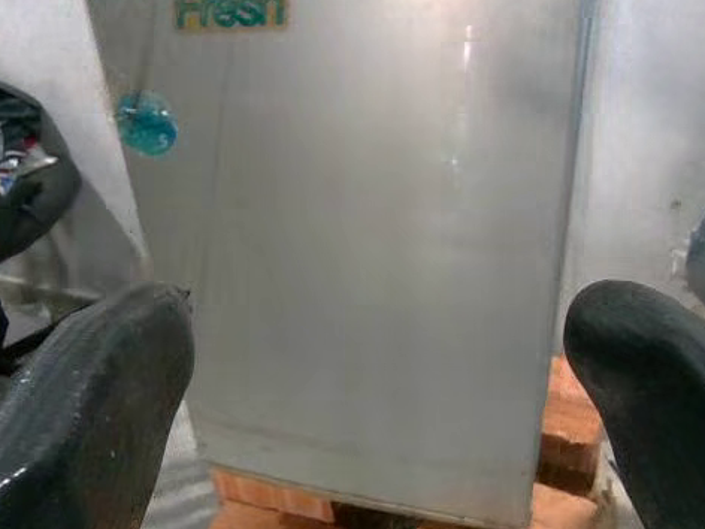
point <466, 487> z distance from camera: 68.7 cm
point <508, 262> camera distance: 53.4 cm
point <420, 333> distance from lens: 59.9 cm
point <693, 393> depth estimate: 7.1 cm
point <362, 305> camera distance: 60.4 cm
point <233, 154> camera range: 56.7 cm
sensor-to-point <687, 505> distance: 7.3 cm
